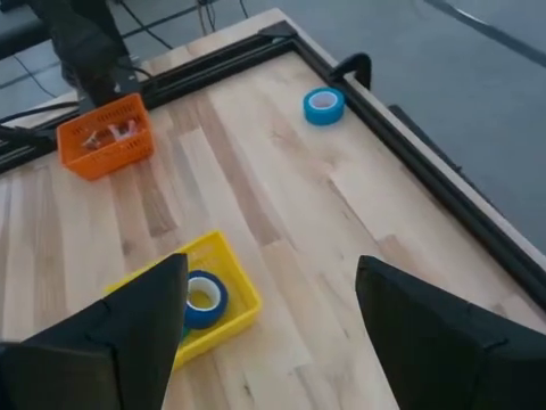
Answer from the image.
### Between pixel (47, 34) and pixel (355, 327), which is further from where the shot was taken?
Pixel (47, 34)

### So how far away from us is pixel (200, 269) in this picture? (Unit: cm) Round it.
45 centimeters

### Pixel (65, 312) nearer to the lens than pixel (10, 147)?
Yes

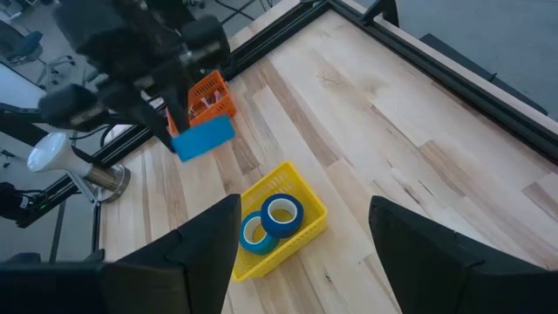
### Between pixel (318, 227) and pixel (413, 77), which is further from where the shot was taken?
Pixel (413, 77)

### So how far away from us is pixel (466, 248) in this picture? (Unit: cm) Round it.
7 centimeters

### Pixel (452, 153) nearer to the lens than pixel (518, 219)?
No

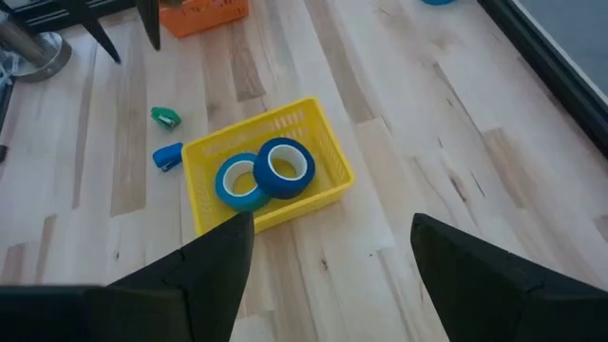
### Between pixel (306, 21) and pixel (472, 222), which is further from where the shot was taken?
Pixel (306, 21)

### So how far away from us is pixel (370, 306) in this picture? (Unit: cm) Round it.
28 centimeters

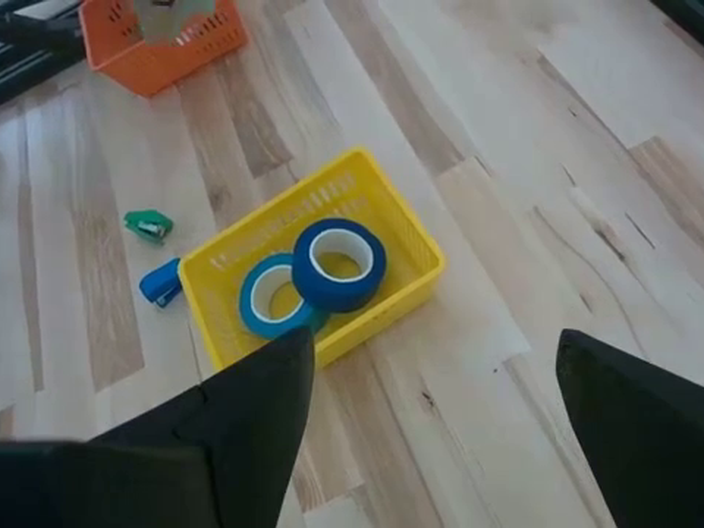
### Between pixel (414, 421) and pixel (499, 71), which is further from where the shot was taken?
Pixel (499, 71)

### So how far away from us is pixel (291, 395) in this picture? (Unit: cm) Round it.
9 centimeters

